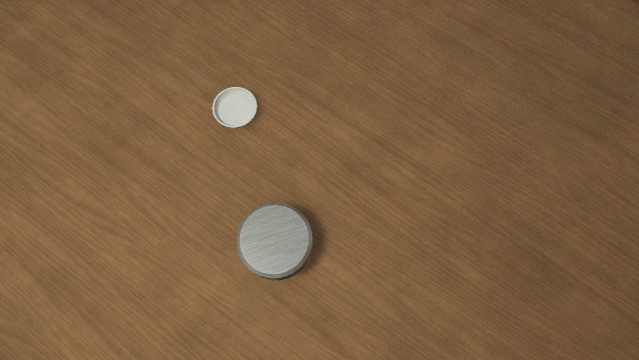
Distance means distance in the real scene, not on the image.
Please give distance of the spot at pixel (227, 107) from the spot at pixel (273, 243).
Roughly 20 cm
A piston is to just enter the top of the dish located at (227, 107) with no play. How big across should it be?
Roughly 5 cm
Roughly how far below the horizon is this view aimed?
Roughly 73°
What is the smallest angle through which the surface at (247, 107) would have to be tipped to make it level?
Roughly 1°
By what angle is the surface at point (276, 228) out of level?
Roughly 0°
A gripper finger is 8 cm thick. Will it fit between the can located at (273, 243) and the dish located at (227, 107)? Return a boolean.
True
